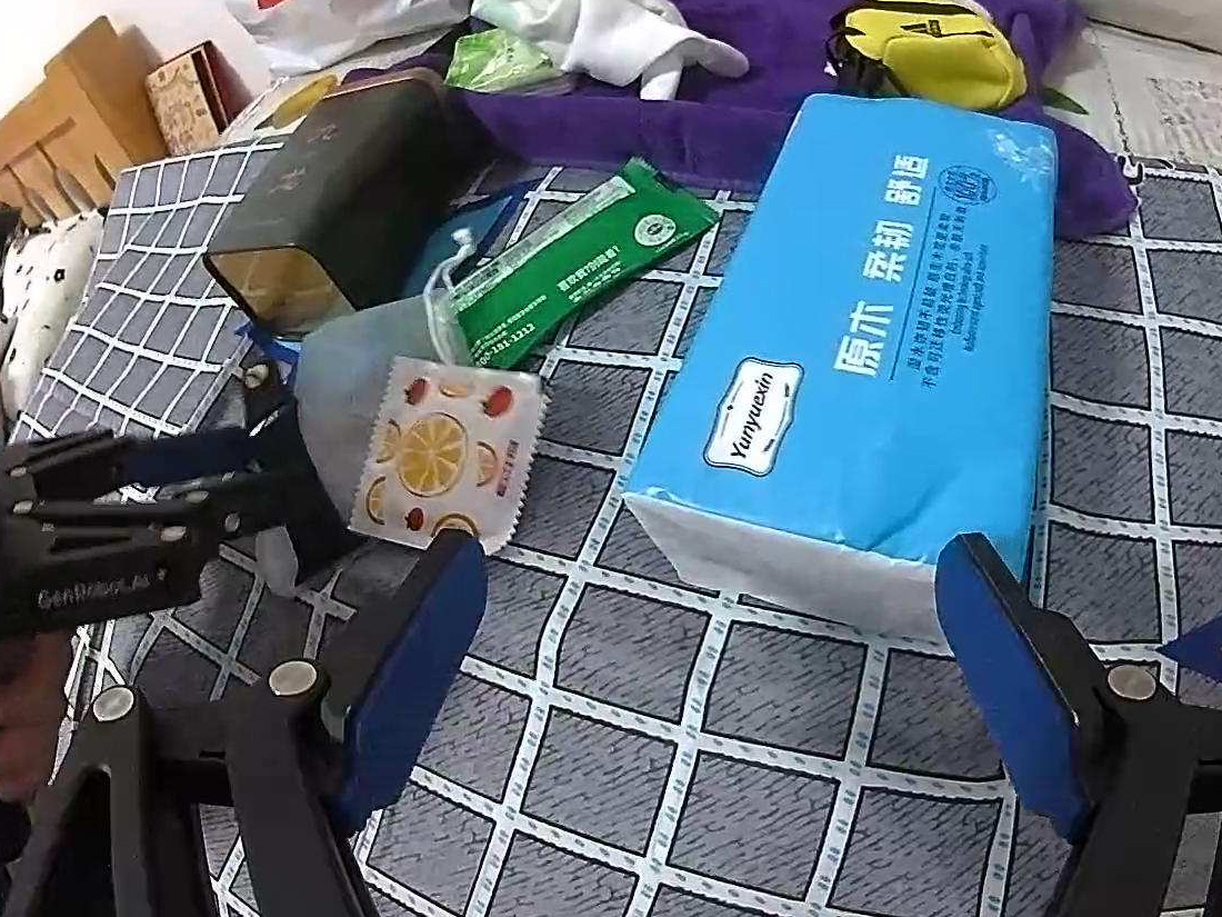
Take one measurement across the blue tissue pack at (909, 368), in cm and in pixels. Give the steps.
Physical size ~ 8.3 cm
Opposite edges: (703, 322), (1044, 398)
Size in the image = sqrt((1044 - 703)**2 + (398 - 322)**2) = 349 px
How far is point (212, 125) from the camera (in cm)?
70.2
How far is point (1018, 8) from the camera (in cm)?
28.5
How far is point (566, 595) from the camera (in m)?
0.185
